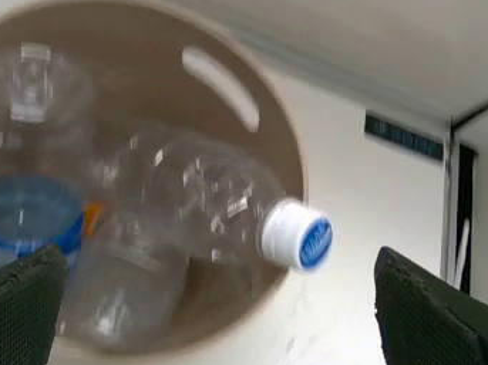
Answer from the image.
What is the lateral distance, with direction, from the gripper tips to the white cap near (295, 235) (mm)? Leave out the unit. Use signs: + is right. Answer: 32
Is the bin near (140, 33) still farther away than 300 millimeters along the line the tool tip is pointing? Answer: no
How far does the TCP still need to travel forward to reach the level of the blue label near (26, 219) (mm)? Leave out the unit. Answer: 86
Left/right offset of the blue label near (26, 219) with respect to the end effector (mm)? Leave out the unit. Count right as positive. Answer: -103
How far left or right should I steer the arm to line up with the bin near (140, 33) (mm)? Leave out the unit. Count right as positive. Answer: -49
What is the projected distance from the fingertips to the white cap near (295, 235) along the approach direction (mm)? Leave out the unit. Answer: 74
